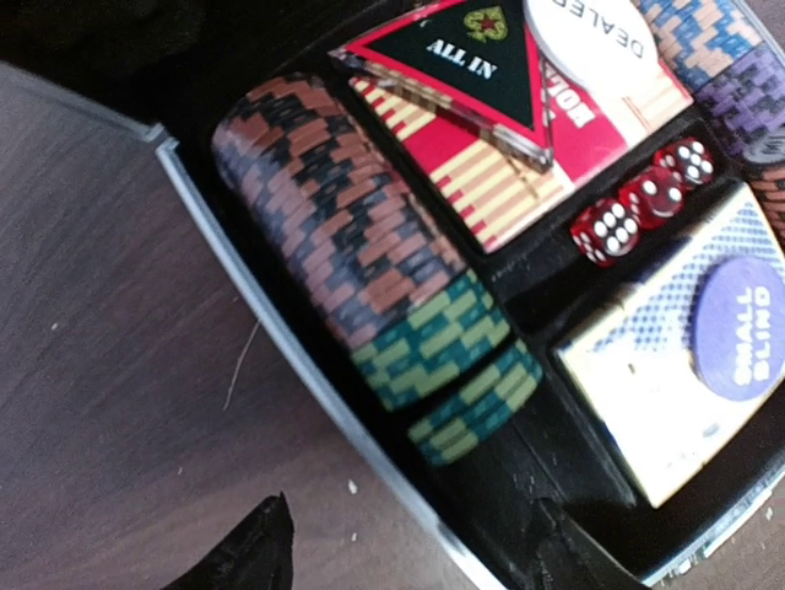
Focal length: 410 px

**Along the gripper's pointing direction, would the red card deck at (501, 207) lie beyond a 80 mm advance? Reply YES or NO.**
NO.

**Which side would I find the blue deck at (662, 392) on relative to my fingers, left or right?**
Right, as far as I can tell.

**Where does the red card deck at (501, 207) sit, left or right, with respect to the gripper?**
From what I can see, right.

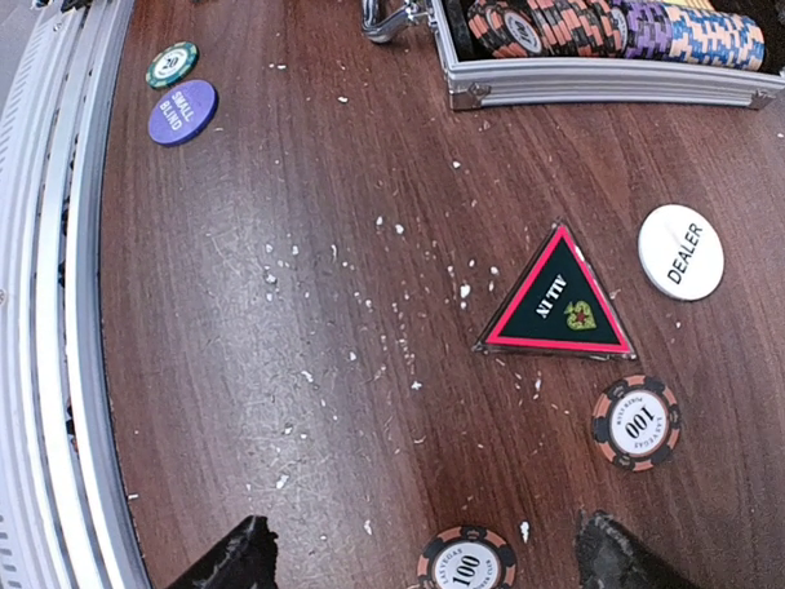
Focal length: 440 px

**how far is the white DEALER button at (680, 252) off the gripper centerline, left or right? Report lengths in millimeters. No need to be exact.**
My estimate is 120 mm to the right.

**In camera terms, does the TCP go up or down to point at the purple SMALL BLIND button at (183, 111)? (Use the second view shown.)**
Up, in the camera frame.

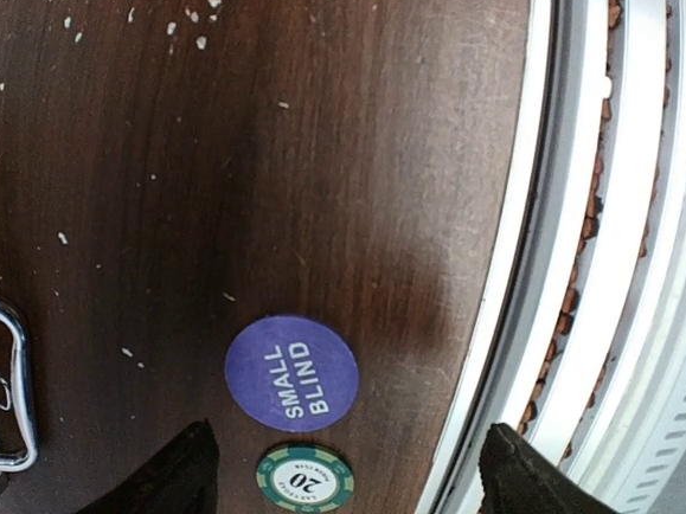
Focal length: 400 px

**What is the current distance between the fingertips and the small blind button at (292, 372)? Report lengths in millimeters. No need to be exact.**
The small blind button at (292, 372) is 42 mm away.

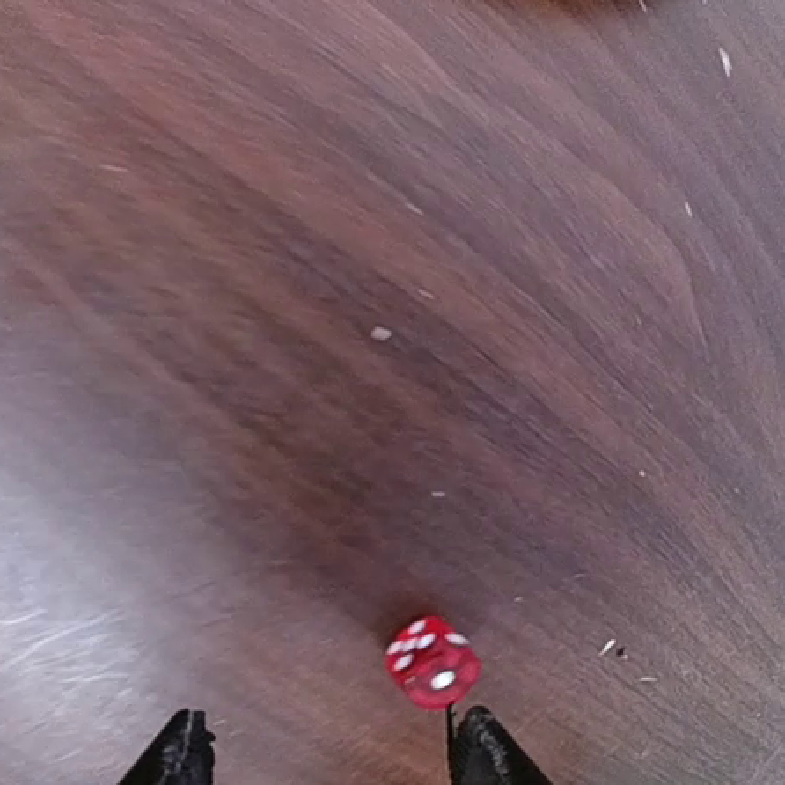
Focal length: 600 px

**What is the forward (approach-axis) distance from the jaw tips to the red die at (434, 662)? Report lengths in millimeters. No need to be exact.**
Roughly 28 mm ahead of the tips.

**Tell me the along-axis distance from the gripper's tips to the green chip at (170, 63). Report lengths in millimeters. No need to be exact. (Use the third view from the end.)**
208 mm more.

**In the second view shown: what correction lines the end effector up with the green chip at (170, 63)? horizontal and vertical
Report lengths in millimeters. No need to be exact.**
166 mm to the left and 143 mm up to line up with the green chip at (170, 63).

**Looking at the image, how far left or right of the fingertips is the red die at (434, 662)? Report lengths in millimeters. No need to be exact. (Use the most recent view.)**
23 mm to the right or so.

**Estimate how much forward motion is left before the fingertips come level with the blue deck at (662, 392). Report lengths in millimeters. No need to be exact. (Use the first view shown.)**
22 mm ahead.

